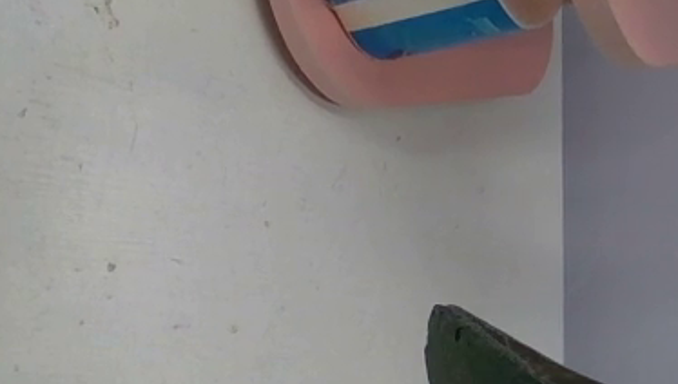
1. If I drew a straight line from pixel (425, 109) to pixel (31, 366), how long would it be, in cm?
38.6 cm
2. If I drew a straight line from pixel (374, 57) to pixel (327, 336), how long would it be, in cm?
18.3 cm
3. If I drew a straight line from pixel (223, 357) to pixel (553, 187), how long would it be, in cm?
48.9 cm
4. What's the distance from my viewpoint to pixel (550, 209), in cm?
81.6 cm
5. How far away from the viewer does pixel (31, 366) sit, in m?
0.333 m
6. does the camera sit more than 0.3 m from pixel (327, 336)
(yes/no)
yes
